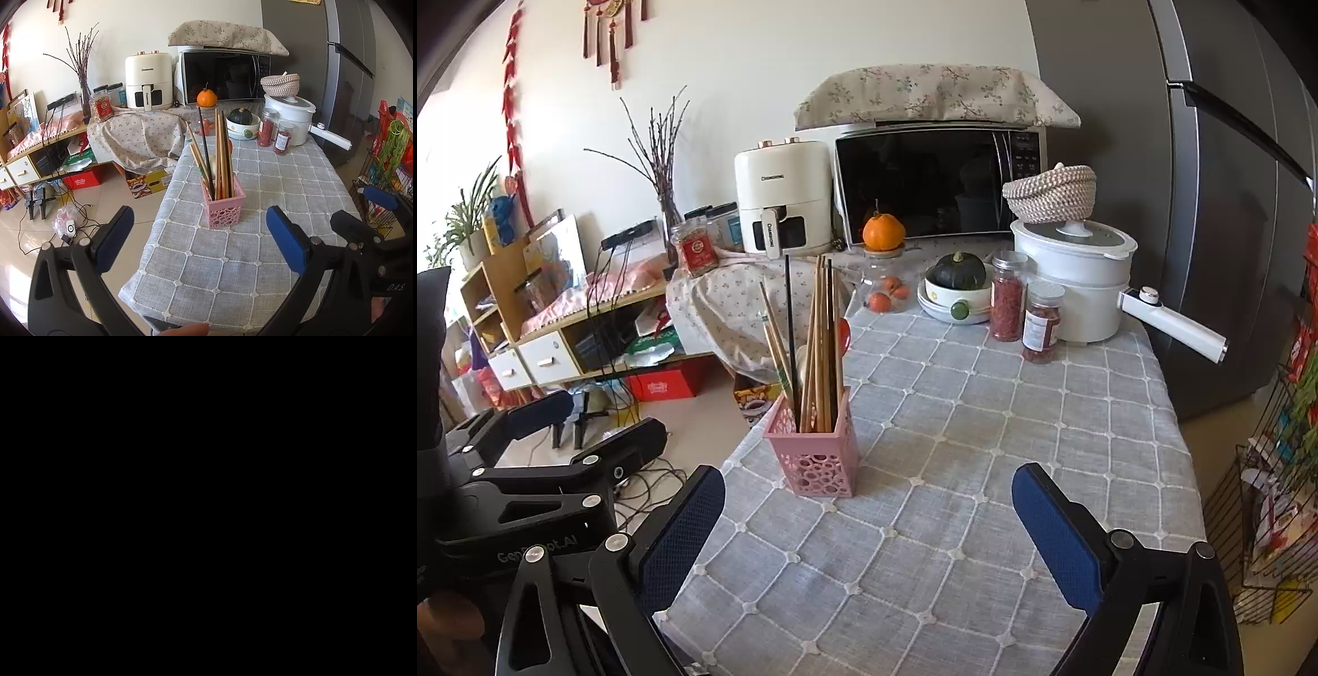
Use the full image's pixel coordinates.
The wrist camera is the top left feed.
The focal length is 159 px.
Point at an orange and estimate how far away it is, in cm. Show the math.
Pixel: (207, 98)
Opposite edges: (198, 94), (216, 105)
Span in the image = sqrt((216 - 198)^2 + (105 - 94)^2) = 21 px
Physical span: about 8.3 cm
Depth = focal length * physical span / span in the image = 159 * 8.3 / 21 = 62.8 cm
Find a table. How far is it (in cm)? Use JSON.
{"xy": [297, 181], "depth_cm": 43.7}
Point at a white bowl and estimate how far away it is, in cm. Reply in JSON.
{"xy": [240, 128], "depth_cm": 60.3}
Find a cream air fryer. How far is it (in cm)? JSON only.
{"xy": [148, 80], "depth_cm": 62.1}
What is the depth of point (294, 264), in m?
0.063
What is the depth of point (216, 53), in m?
0.574
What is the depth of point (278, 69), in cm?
72.8
